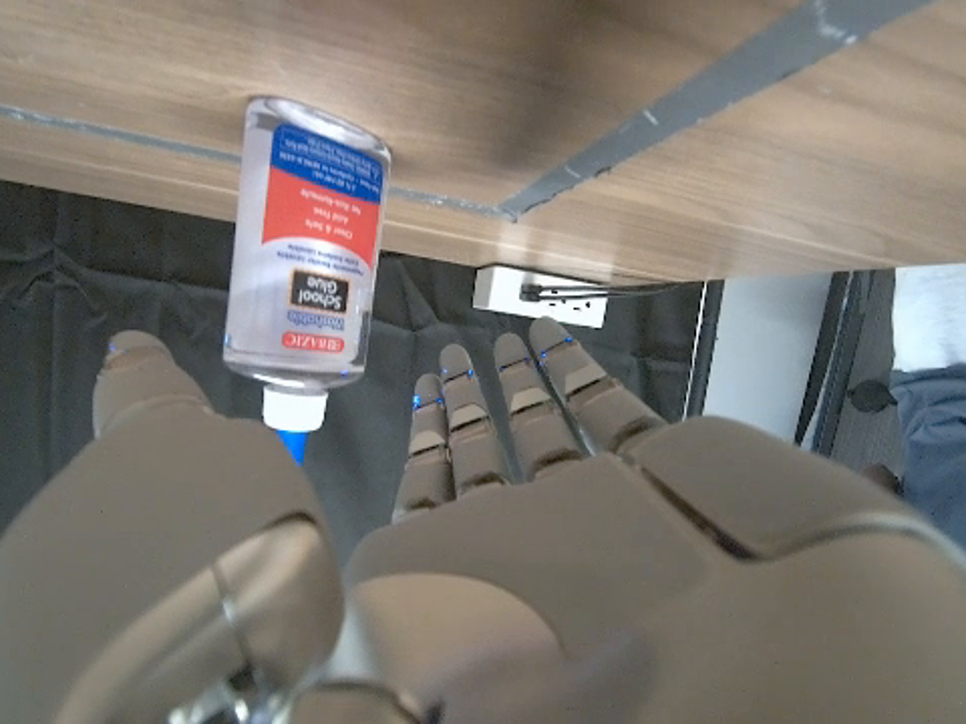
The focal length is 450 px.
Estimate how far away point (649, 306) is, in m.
0.56
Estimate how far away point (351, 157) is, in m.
0.18
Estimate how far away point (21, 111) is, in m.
0.23
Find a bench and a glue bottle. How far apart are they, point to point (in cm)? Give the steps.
Bench: pixel (630, 121), depth ≈ 14.2 cm
Glue bottle: pixel (306, 254), depth ≈ 17.5 cm
Difference in the image plane ≈ 11.5 cm
Depth difference = 17.5 − 14.2 = 3.3 cm
Distance = √(difference in the image plane² + depth difference²) = √(11.5² + 3.3²) = 12.0 cm
